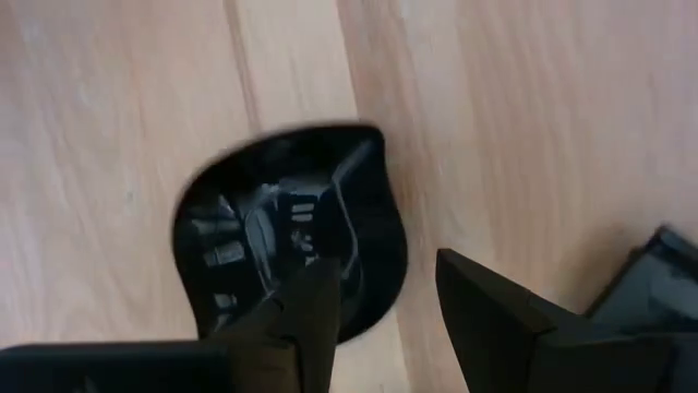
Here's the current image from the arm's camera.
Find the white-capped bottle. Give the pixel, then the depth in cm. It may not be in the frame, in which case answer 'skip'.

skip

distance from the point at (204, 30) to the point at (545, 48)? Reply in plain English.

The actual distance between the point at (204, 30) and the point at (545, 48) is close to 14.2 cm.

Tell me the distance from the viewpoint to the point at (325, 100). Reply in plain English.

The estimated depth of the point at (325, 100) from the camera is 14.9 cm.

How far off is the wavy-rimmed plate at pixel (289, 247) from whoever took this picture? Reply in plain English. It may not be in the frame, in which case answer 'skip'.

The distance from the camera to the wavy-rimmed plate at pixel (289, 247) comes out to 13.4 cm.

